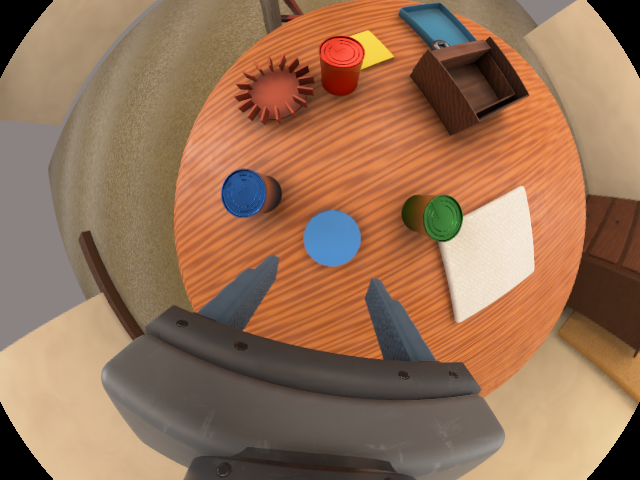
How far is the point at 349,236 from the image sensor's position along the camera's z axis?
0.333 meters

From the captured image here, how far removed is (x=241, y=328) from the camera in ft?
0.377

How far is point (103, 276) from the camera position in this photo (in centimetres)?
121.8

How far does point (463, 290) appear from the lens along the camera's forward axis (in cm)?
33.6

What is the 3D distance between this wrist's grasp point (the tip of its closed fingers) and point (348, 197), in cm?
17.0

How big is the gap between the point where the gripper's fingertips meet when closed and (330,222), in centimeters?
14.1

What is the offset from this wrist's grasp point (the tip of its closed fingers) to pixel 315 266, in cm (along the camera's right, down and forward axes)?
(-1.1, 0.6, 15.2)

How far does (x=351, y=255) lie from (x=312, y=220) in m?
0.082

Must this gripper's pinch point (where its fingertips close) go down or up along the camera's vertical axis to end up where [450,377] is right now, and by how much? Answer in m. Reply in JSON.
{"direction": "down", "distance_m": 0.016}

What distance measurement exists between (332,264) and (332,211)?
0.276 ft

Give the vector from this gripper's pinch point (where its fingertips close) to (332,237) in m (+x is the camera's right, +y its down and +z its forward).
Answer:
(0.016, -0.041, 0.129)

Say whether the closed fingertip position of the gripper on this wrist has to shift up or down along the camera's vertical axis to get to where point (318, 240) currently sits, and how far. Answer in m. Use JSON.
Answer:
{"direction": "up", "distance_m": 0.037}

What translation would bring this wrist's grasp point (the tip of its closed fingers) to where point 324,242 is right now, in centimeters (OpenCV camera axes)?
(0.4, -3.4, 13.2)

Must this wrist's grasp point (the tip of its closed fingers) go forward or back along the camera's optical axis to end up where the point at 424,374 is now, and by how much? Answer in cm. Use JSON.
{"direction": "back", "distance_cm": 14.1}

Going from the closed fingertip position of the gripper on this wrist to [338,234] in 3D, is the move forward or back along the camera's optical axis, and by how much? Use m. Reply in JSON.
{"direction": "forward", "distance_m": 0.128}

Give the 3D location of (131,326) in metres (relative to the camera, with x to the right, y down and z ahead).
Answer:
(-1.661, 0.762, 1.281)

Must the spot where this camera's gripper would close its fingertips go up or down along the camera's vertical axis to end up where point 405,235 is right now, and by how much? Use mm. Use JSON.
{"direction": "up", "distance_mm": 45}

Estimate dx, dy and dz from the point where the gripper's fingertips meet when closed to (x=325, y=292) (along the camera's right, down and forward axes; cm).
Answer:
(0.6, 5.3, 16.1)

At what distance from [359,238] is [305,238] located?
84mm

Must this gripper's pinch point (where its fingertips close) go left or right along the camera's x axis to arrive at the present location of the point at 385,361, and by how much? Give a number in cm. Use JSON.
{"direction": "right", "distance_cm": 2.2}
